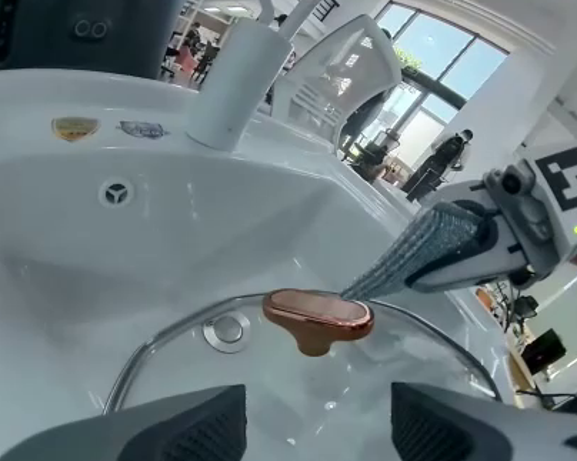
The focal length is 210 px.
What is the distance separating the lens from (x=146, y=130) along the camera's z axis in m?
0.170

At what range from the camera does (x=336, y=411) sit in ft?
0.628

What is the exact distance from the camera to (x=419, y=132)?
412.0cm

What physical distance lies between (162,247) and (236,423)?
18.5 centimetres

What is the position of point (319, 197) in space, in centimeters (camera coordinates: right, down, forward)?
(4.7, -5.2, 33.5)

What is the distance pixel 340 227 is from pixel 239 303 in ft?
0.626

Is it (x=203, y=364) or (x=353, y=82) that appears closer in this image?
(x=203, y=364)

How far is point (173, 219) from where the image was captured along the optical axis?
199 mm

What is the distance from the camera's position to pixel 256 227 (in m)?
0.285

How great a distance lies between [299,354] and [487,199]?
27.8cm

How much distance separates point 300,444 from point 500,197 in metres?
0.310

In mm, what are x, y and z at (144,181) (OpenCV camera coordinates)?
(-115, -43, 163)

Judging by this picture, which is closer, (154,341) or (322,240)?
(154,341)

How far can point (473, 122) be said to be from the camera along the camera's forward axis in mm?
3112

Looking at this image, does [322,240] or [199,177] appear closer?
[199,177]

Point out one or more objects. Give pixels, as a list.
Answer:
- faucet (240,69)
- glass lid (319,404)

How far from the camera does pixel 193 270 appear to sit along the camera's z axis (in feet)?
0.811

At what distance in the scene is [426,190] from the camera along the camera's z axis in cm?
94.3
